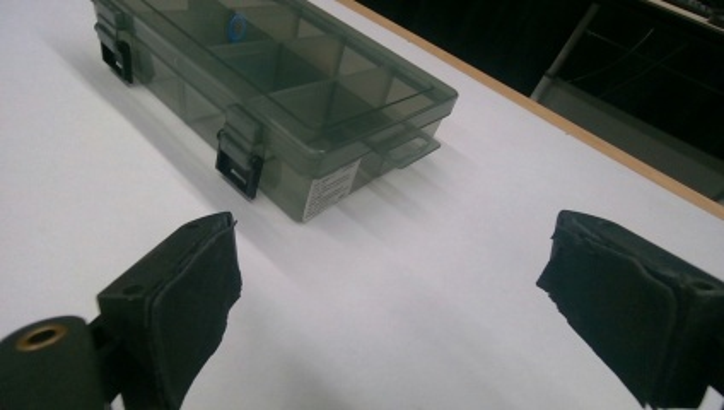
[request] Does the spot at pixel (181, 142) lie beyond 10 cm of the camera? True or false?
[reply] True.
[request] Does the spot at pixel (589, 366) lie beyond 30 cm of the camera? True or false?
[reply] False.
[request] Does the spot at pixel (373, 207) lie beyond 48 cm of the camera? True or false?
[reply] False.
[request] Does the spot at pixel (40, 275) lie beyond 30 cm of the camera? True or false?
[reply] False.
